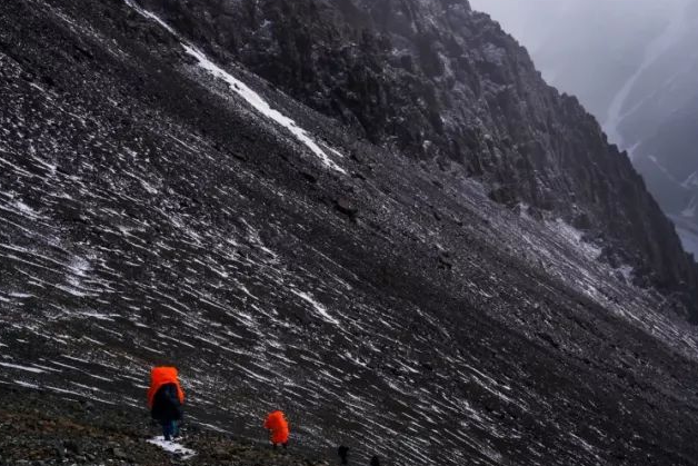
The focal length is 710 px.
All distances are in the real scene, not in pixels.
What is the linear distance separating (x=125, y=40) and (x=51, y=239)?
113 feet

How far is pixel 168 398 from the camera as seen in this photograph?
42.7 feet

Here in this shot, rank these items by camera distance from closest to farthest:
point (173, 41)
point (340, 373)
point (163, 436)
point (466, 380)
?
point (163, 436), point (340, 373), point (466, 380), point (173, 41)

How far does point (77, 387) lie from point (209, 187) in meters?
23.0

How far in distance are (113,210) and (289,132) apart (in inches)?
1215

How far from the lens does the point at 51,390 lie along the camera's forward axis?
14904 mm

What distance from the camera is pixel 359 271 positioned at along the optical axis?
127 ft

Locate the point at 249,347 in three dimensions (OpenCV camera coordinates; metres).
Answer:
(-3.44, 3.95, 24.18)

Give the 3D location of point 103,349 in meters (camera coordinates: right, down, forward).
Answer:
(-6.63, 3.14, 18.53)

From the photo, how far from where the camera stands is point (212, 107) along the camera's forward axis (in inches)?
2044

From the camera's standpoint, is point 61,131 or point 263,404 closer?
point 263,404

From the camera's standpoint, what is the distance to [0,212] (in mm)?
23937

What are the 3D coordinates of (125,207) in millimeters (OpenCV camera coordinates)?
(-9718, -1132, 30256)

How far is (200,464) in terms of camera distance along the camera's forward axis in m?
11.7

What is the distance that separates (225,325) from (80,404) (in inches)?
416

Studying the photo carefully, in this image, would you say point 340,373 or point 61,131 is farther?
point 61,131

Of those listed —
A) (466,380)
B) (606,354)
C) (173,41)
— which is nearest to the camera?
(466,380)

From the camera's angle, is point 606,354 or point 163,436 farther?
point 606,354

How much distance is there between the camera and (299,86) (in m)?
80.0

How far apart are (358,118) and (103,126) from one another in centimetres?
4706

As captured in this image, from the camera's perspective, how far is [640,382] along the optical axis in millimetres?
49199

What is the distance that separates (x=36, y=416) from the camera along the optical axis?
12.0 meters

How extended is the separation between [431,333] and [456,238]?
2353cm
